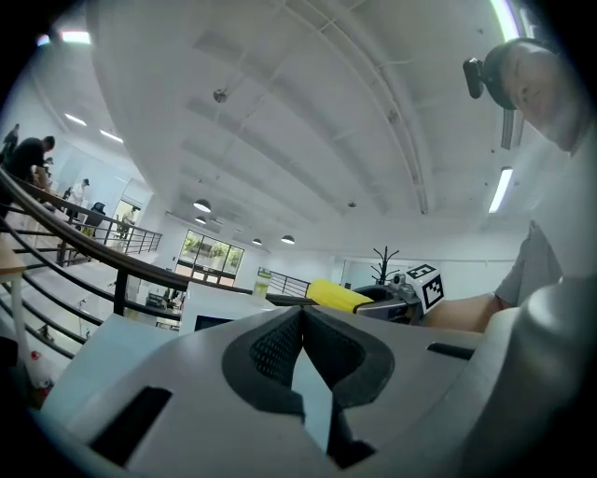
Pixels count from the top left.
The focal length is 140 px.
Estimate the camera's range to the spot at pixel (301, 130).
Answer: 2.18 metres
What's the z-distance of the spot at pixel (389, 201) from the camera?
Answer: 3.36 metres
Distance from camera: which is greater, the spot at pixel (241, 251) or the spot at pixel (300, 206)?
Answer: the spot at pixel (241, 251)
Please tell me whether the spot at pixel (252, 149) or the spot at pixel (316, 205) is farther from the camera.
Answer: the spot at pixel (316, 205)
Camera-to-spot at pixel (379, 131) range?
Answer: 1.75 metres
